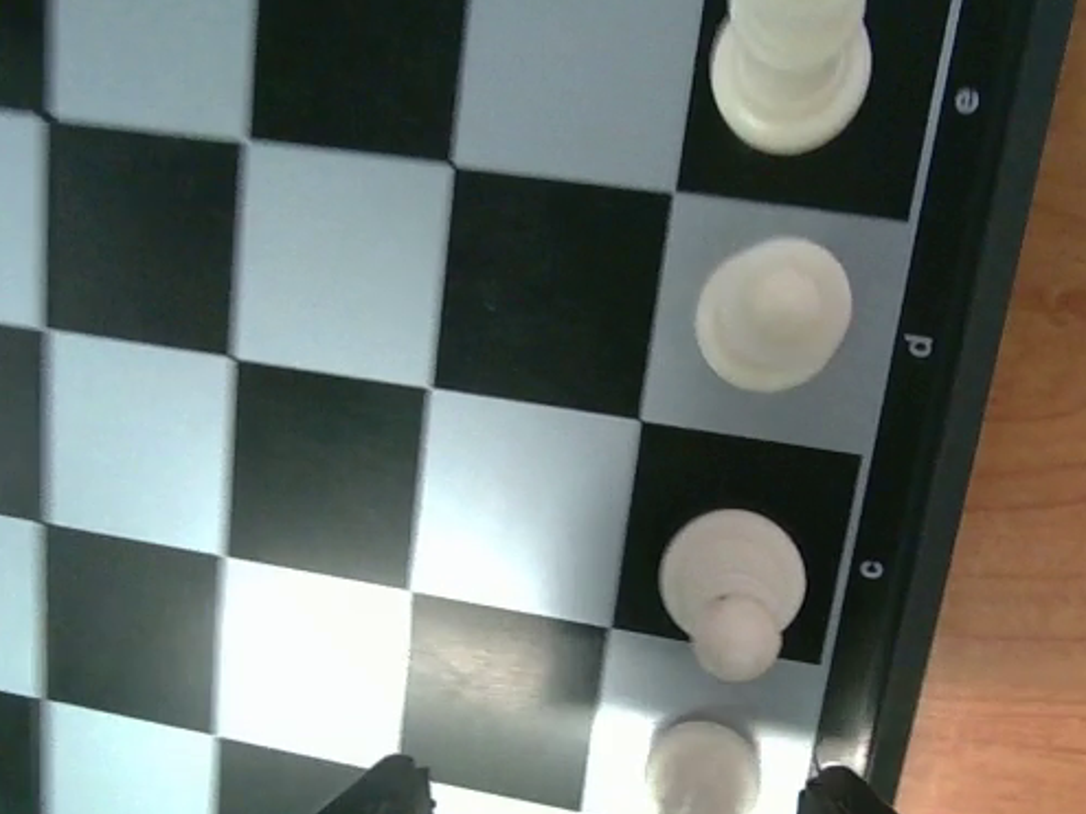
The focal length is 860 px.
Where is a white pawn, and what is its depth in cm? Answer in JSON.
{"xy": [790, 60], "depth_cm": 8.9}
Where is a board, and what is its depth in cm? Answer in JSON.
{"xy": [321, 420], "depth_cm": 13.1}
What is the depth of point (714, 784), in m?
0.12
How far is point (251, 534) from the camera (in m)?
0.14
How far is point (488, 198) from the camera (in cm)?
12.1
